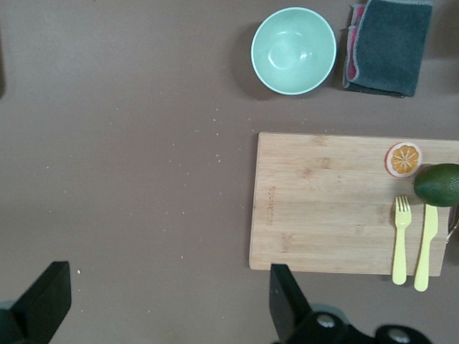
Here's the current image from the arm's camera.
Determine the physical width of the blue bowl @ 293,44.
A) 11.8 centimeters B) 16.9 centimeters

A) 11.8 centimeters

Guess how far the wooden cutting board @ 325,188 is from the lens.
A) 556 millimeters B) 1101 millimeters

A) 556 millimeters

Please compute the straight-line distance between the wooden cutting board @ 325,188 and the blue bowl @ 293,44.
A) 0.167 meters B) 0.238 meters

B) 0.238 meters

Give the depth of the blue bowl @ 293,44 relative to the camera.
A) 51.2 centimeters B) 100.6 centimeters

A) 51.2 centimeters

